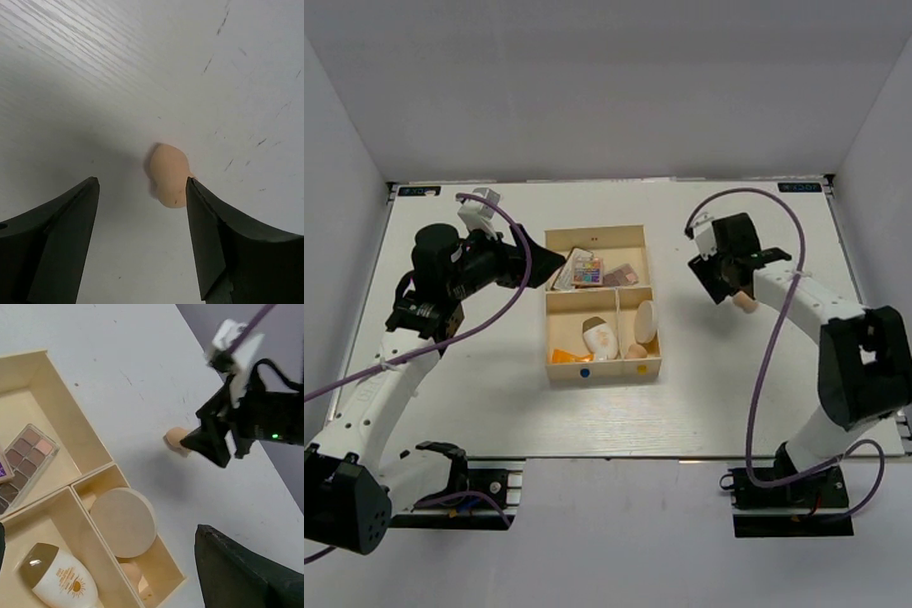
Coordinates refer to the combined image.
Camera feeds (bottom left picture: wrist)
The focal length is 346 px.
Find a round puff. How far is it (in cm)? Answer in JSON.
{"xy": [124, 522], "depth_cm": 41.7}
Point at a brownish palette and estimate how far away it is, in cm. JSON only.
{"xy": [25, 466], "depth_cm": 42.5}
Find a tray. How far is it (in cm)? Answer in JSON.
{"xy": [77, 410], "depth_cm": 42.7}
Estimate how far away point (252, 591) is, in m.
0.087
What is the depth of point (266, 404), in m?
0.375
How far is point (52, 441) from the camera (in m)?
0.460
